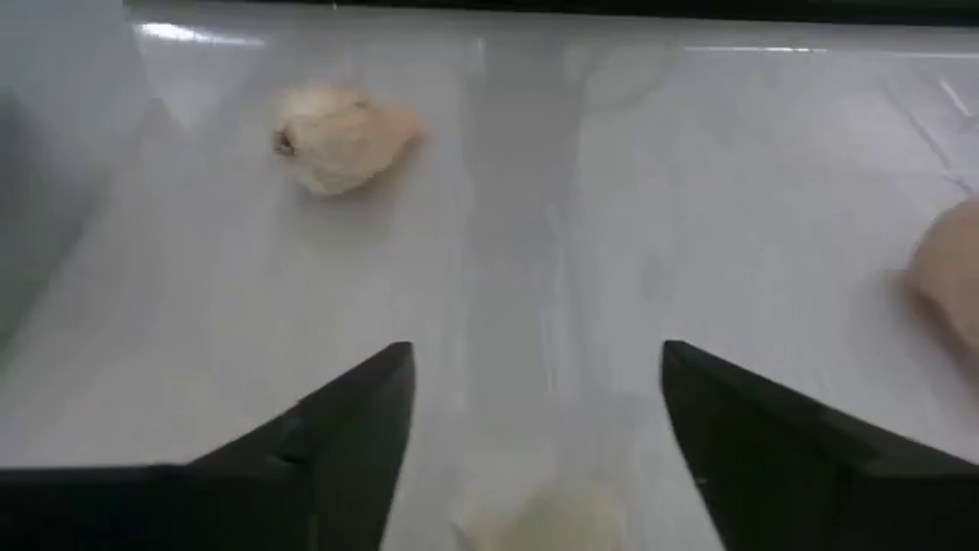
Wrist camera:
fingertip plane to the whitish garlic bulb near (x=545, y=513) ... 0.006 m.
the whitish garlic bulb near (x=545, y=513) alignment move from the gripper axis ... 0.004 m to the right and 0.050 m down.
